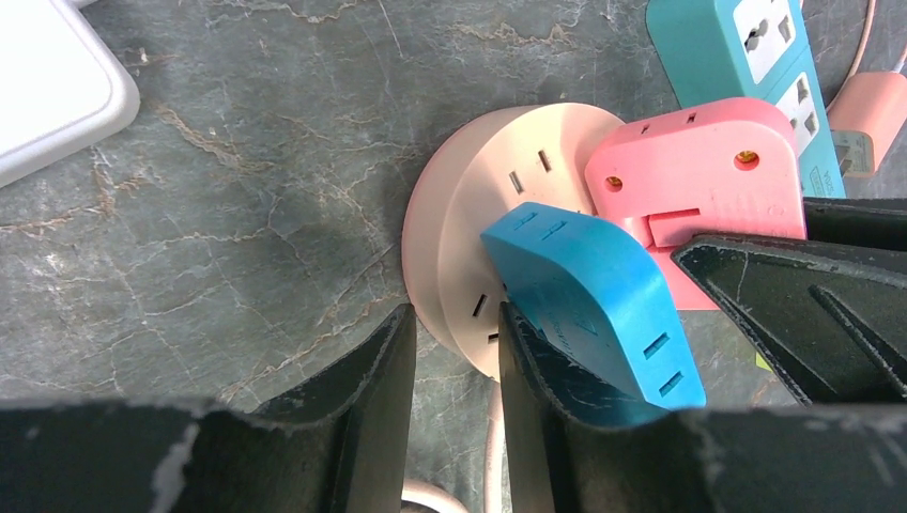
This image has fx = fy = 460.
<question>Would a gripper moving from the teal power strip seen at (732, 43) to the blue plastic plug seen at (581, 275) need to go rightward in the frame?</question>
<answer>No.</answer>
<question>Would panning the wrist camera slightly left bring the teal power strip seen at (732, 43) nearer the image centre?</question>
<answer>No.</answer>
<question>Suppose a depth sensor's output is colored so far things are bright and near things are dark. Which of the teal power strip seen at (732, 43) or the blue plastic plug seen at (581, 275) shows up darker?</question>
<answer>The blue plastic plug.</answer>
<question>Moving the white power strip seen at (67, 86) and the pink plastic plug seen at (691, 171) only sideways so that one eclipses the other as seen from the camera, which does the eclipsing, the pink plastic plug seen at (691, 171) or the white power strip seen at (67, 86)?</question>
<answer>The white power strip.</answer>
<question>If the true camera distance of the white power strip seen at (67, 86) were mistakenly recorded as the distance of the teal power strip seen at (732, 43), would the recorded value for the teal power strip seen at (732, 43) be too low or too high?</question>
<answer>Too low.</answer>
